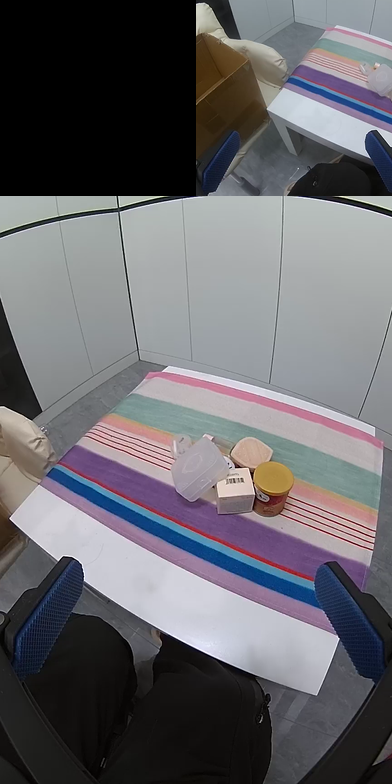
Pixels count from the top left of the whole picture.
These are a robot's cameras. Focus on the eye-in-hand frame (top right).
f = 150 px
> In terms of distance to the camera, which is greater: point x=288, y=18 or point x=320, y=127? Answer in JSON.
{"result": "point x=288, y=18"}
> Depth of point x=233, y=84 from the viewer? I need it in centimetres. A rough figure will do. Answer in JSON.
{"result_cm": 28}
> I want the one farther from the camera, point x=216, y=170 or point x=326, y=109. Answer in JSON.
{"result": "point x=326, y=109"}
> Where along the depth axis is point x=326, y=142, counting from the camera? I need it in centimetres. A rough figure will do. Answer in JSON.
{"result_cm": 36}
